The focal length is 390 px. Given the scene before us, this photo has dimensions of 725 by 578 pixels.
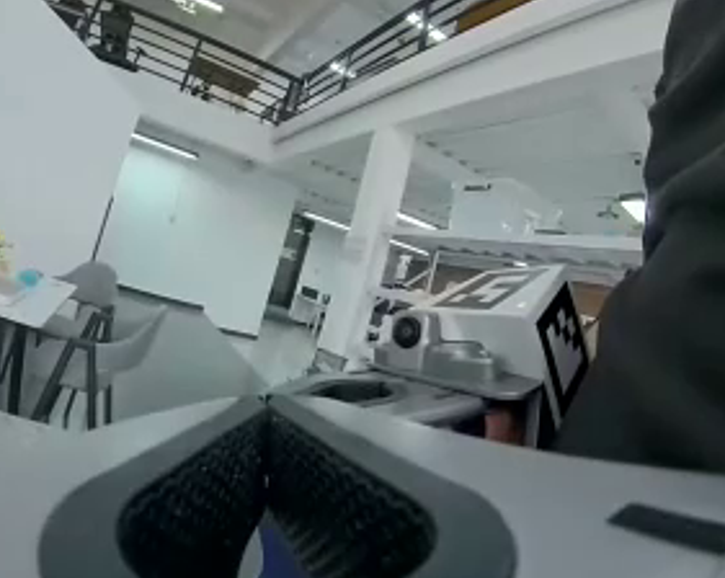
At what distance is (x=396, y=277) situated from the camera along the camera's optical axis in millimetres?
3074

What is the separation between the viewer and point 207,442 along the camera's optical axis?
0.285 ft

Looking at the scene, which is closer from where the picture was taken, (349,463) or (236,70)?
(349,463)

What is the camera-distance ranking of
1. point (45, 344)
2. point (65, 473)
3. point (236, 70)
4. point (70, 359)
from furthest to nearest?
point (236, 70)
point (45, 344)
point (70, 359)
point (65, 473)

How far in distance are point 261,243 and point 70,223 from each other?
3.34 meters

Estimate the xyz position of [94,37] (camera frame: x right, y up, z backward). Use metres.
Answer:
(-3.231, 3.070, -3.363)

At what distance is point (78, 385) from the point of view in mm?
1306

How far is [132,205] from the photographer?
14.869 ft

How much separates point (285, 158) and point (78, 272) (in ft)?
10.61

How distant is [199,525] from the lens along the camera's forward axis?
86mm

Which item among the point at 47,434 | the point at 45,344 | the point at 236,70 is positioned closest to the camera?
the point at 47,434

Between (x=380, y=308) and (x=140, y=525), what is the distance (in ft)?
9.50

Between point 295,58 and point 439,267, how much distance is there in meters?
4.95

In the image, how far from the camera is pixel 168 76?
13.701ft

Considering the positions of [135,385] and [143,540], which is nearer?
[143,540]

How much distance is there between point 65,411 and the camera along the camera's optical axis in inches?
66.91

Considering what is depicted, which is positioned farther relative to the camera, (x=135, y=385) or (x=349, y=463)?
(x=135, y=385)

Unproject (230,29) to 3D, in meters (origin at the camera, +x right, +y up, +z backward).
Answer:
(-2.416, 5.117, -6.248)

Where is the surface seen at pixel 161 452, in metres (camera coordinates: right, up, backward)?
(-0.042, -0.038, -0.077)

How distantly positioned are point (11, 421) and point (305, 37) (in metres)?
6.27

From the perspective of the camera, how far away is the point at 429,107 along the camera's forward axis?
2.62 meters

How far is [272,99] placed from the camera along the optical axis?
4941 millimetres

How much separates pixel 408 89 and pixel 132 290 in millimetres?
4271
